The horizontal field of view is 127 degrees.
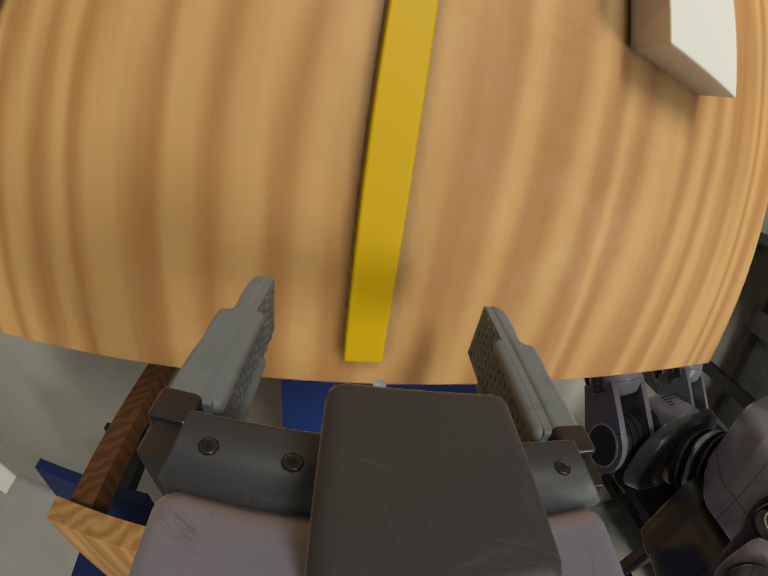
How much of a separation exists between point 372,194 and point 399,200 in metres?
0.014

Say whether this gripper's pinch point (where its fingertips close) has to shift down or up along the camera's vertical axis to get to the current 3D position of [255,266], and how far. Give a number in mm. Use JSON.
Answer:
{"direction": "up", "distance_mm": 26}

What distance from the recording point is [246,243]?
6.95 inches

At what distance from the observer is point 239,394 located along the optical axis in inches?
4.15

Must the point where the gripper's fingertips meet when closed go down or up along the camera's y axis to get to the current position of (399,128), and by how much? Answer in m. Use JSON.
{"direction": "up", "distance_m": 0.090}

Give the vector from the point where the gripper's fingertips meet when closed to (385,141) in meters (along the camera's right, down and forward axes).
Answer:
(0.004, -0.083, -0.003)

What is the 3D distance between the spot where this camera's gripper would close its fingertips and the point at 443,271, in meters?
0.060

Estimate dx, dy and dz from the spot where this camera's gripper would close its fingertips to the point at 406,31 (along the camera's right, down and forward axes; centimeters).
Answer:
(1.4, -13.5, -2.5)

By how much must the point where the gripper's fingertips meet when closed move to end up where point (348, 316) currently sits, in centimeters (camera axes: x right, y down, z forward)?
(-1.7, 0.2, 3.4)

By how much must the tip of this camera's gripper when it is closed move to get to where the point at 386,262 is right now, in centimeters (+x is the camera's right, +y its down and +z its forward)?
(0.4, -2.7, 2.3)

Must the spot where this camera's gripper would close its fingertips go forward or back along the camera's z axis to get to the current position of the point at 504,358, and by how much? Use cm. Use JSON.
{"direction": "back", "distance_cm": 3.5}

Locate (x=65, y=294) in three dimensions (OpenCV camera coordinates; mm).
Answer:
(-220, 4, 169)

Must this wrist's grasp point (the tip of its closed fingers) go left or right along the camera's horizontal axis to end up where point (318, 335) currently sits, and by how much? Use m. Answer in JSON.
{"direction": "left", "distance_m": 0.036}

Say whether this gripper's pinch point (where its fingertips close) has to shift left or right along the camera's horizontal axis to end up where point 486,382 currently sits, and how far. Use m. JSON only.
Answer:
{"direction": "right", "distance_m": 0.046}

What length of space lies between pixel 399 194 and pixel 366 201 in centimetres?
1.7

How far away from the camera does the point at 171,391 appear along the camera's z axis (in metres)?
0.078

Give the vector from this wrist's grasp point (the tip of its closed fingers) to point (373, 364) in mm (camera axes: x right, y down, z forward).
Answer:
(-4, 35, 62)

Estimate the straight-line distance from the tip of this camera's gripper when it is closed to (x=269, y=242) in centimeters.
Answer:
7.3

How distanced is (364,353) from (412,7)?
190 mm

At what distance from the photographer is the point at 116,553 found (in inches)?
14.20
